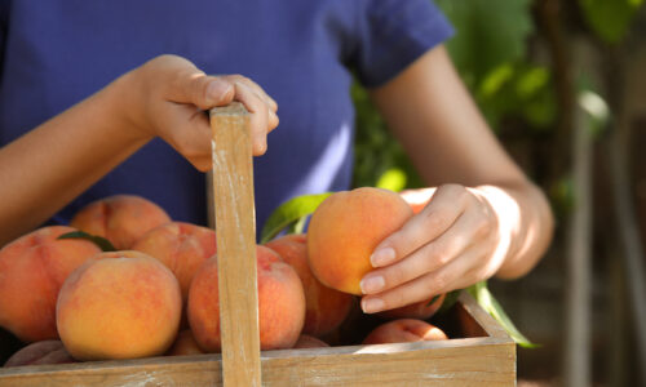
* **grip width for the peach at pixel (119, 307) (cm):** 7.4
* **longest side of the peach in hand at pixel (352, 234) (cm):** 7.2
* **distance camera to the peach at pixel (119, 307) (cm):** 56.8
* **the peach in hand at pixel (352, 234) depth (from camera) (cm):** 61.8
